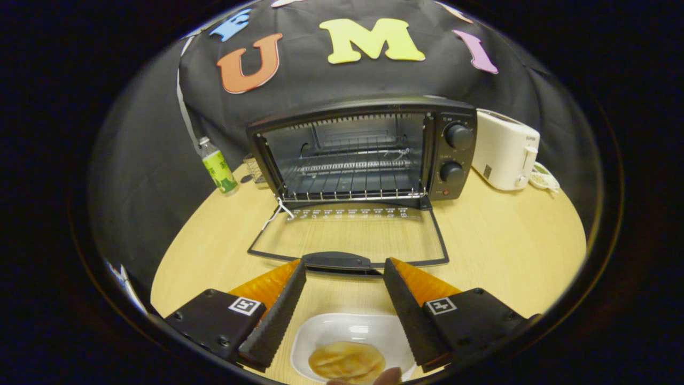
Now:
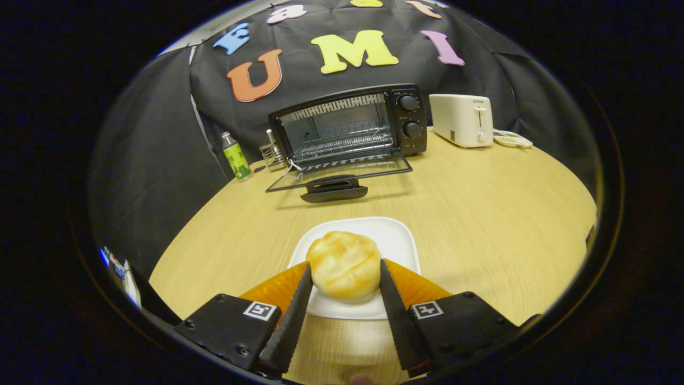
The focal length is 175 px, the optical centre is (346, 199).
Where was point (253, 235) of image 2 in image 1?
hidden
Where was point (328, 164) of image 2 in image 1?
[329, 202]
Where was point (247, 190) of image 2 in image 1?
[231, 214]
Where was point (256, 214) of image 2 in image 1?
[241, 265]
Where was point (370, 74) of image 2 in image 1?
[389, 69]
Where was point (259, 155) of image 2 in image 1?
[250, 156]
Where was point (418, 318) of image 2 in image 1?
on the gripper
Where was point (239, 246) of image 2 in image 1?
hidden
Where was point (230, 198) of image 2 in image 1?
[213, 222]
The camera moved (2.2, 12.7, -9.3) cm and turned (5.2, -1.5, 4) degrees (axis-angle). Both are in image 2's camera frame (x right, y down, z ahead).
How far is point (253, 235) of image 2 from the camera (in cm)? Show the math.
Same point in image 1: hidden, so can't triangulate
Estimated depth ≈ 26.1 cm
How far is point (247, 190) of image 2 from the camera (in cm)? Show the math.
Same point in image 1: (231, 214)
Lens distortion: too large to triangulate
Estimated depth ≈ 46.0 cm
